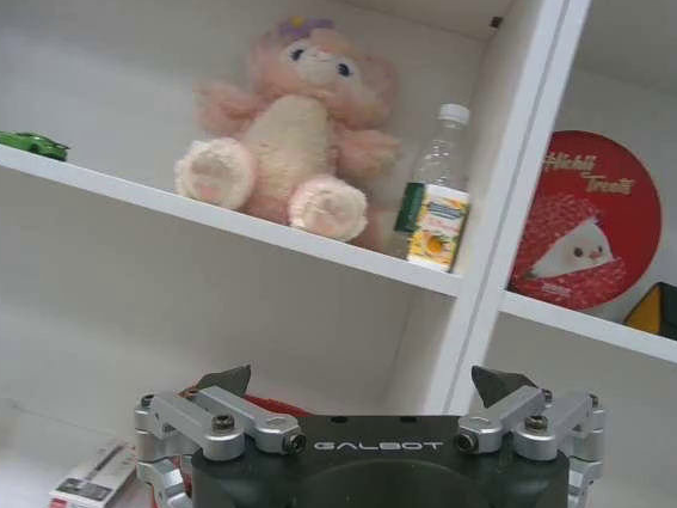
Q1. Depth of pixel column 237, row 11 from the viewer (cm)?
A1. 64.7 centimetres.

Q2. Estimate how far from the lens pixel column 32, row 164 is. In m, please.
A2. 0.408 metres.

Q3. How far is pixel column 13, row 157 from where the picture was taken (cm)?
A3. 40.9 centimetres.

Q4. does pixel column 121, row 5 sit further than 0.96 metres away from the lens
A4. Nope.

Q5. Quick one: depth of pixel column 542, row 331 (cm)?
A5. 63.6 centimetres.

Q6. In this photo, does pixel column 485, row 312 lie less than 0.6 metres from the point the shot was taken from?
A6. Yep.

